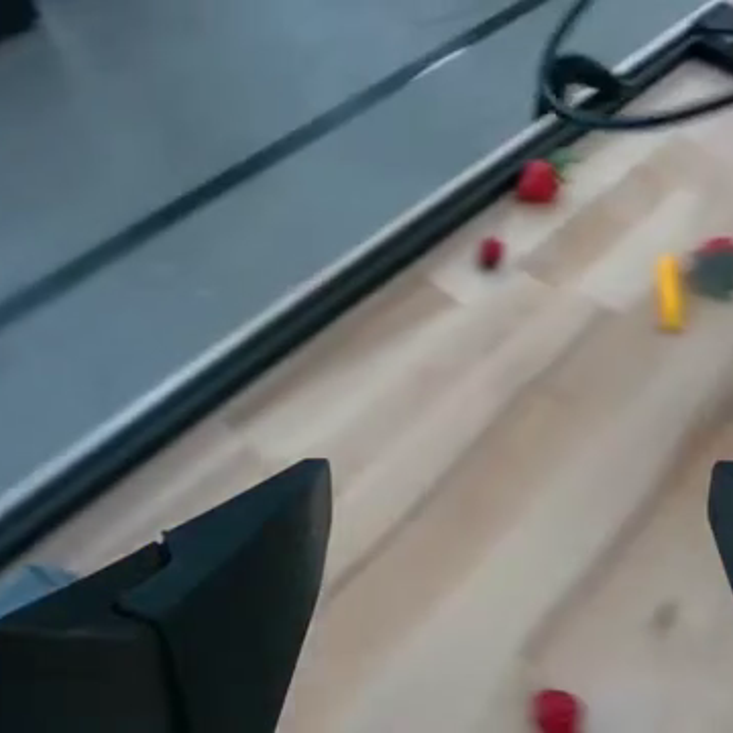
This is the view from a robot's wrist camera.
Operator: How far is it from the fingertips to the red ball at (554, 703)?
Robot: 25 centimeters.
Operator: what in-plane offset gets the end effector aligned with the strawberry at (536, 184) in the wrist cam view
Robot: 4 centimeters right; 2 centimeters up.
Operator: In this picture, how far from the camera is the strawberry at (536, 184)?
Robot: 51 centimeters.
